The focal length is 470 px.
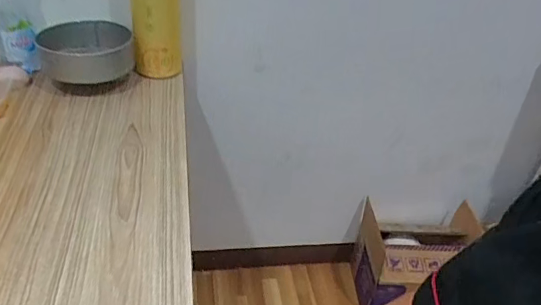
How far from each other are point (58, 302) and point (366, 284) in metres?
1.24

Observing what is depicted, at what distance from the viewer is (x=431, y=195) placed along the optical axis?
5.674 ft

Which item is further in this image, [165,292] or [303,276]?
[303,276]

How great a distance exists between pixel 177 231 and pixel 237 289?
95.5 cm

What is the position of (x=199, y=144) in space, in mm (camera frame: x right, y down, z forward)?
(-205, -24, 1348)

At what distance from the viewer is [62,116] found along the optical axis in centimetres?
91.7

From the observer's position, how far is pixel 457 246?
5.325 feet

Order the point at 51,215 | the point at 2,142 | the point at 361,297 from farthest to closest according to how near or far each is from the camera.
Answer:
the point at 361,297, the point at 2,142, the point at 51,215

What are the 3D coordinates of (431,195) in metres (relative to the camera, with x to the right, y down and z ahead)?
(0.574, 0.154, 1.730)

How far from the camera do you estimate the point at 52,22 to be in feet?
3.39

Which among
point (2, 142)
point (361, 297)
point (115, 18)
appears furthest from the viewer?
point (361, 297)

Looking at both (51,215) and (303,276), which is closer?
(51,215)

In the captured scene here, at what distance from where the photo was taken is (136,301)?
586 mm

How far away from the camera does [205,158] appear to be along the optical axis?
53.95 inches

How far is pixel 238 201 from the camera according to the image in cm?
150.6

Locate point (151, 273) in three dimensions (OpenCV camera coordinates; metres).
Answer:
(-0.160, 0.163, 0.622)

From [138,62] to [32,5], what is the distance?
25.7cm

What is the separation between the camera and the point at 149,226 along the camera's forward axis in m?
0.69

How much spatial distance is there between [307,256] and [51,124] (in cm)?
109.5

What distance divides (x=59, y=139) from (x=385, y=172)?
105.5cm

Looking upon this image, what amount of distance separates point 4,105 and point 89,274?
47.1 centimetres

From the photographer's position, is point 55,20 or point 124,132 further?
point 55,20

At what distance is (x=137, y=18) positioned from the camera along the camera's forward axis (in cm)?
99.9
